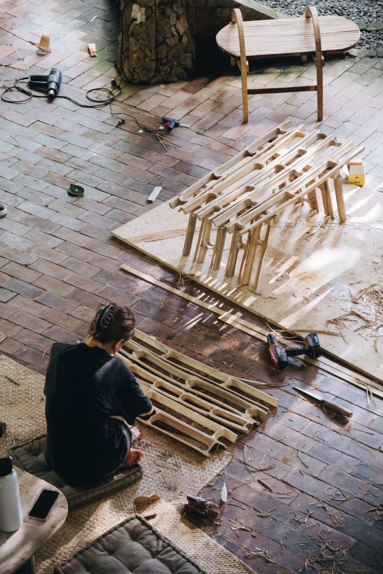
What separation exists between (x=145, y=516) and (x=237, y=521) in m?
0.47

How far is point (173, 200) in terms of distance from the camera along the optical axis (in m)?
4.64

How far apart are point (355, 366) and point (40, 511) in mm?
2280

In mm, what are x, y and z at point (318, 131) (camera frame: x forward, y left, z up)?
(5129, -1044, 1275)

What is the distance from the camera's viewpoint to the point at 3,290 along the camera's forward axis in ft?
15.0

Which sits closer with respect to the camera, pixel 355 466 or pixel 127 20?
pixel 355 466

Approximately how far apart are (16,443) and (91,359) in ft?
3.13

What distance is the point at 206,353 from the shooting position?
4.16m

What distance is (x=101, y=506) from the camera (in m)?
3.22

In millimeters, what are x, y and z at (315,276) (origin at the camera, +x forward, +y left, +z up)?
(4707, -932, 80)

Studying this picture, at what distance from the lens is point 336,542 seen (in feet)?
10.2

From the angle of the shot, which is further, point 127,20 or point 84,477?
point 127,20

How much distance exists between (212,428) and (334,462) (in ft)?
2.33

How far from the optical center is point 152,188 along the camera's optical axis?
5605 mm

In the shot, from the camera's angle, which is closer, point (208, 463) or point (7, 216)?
point (208, 463)

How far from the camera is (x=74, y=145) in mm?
6086

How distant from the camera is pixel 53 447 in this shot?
118 inches

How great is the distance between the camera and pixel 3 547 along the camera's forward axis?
8.05 ft

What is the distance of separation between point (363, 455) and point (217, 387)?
94cm

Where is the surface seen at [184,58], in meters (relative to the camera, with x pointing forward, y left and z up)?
(7.00, 0.07, 2.57)

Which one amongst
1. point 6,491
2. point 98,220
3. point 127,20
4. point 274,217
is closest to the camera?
point 6,491

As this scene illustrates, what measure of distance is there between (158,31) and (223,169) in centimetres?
268

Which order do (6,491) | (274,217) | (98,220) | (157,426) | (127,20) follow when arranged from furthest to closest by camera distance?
(127,20) → (98,220) → (274,217) → (157,426) → (6,491)
